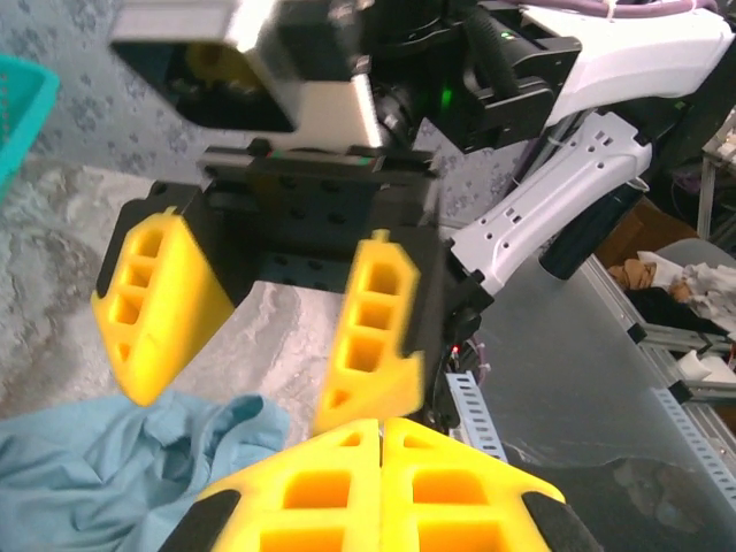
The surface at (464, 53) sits 8 inches from the camera.
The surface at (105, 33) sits 21 inches from the camera.
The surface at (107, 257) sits 6 inches from the camera.
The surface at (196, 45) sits 4 inches from the camera.
